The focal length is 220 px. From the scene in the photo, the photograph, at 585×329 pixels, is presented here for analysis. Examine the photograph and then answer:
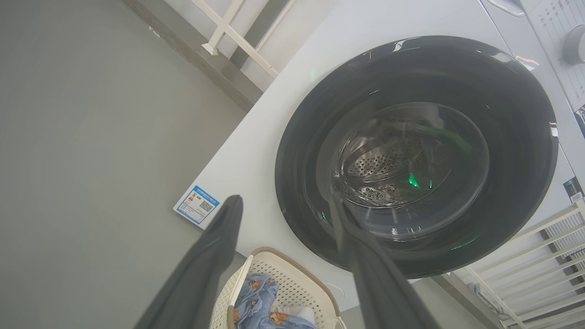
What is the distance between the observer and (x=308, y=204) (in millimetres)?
461

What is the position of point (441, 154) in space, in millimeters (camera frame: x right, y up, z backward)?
(290, 44, -432)

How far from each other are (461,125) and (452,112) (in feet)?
0.112

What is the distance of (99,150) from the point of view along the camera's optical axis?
1.773 ft

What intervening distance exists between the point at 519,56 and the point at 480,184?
8.73 inches

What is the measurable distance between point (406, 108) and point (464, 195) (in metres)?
0.228

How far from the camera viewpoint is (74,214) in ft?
1.400

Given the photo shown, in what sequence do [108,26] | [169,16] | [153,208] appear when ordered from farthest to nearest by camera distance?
1. [169,16]
2. [108,26]
3. [153,208]

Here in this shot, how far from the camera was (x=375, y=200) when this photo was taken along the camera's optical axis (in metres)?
0.521

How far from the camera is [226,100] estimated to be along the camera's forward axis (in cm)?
115.8

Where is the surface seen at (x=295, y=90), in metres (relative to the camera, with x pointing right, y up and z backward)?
(0.005, 0.147, -0.382)

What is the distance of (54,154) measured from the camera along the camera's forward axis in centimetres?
46.2

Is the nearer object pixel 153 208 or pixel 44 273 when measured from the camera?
pixel 44 273

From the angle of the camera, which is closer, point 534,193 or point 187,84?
point 534,193

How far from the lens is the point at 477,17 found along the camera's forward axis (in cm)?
30.8

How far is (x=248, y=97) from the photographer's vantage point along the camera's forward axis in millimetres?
1113

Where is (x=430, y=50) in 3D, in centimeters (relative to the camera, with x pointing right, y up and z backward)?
(19.0, 17.4, -30.2)

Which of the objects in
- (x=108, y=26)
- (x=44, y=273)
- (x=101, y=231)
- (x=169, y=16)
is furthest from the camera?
(x=169, y=16)

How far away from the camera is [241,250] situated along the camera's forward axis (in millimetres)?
589

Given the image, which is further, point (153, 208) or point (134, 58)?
point (134, 58)

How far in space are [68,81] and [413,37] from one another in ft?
2.782

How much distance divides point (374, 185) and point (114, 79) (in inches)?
34.46

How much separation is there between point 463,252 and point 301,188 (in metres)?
0.363
